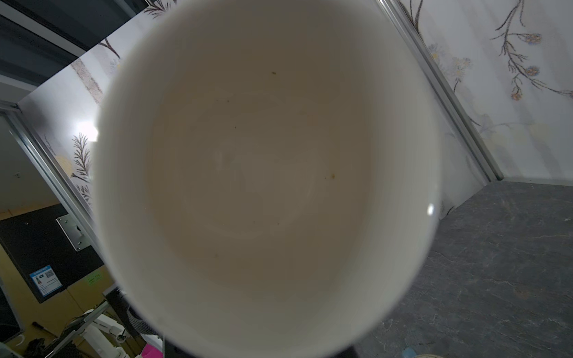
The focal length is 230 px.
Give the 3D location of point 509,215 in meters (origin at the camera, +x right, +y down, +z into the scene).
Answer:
(0.504, 0.077, 0.537)

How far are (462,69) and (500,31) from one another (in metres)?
0.12

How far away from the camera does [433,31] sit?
0.61m

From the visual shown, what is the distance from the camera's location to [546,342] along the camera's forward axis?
0.33 meters

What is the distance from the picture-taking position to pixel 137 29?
637 millimetres

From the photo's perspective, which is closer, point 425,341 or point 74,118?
point 425,341

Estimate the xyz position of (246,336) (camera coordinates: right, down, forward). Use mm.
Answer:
(-10, 37, 60)

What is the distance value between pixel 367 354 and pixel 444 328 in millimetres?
151

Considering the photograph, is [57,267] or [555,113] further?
[57,267]

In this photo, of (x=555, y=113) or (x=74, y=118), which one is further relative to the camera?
(x=74, y=118)

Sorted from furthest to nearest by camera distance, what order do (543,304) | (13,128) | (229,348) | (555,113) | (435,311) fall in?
(13,128) → (555,113) → (435,311) → (543,304) → (229,348)

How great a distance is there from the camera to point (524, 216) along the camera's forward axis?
510mm

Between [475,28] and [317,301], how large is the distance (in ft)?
2.34

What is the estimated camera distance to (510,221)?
0.52 metres

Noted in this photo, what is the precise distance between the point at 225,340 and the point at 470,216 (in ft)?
2.42

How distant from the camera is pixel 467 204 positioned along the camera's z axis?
656 mm

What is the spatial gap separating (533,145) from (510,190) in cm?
11.1

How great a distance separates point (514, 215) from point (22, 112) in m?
1.27

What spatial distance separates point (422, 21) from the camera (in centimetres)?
61.9

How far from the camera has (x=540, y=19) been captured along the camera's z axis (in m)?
0.42

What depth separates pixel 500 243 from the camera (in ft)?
1.61

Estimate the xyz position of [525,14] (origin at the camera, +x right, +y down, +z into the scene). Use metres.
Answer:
(0.454, -0.295, 0.437)

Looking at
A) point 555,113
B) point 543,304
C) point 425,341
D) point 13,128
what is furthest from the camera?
point 13,128
